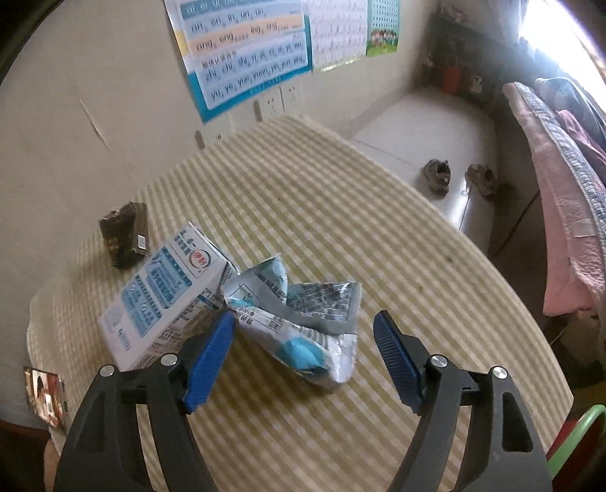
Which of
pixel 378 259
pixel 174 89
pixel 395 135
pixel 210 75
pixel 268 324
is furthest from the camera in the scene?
pixel 395 135

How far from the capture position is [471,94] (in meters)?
1.25

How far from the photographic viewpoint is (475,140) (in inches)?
38.80

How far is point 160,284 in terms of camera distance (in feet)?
0.42

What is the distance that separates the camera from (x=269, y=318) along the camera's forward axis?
0.383ft

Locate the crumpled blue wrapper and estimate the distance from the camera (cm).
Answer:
(299, 322), 12.5 cm

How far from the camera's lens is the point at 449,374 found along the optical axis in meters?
0.06

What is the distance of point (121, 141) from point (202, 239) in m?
0.36

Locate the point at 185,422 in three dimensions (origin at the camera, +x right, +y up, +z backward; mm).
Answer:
(-34, -48, -47)

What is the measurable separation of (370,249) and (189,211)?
17.3 cm

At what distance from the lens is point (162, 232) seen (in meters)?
0.20

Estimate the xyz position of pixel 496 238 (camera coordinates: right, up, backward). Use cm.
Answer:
(70.2, 6.3, -62.9)

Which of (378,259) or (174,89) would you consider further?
(174,89)

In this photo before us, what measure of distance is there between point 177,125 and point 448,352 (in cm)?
54.4

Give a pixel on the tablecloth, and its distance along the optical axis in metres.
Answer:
(398,265), 0.167 metres

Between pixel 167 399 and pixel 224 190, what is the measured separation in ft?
0.67

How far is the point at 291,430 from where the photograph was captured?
117mm

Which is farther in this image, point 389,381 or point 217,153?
point 217,153

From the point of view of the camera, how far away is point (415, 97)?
123.4 cm
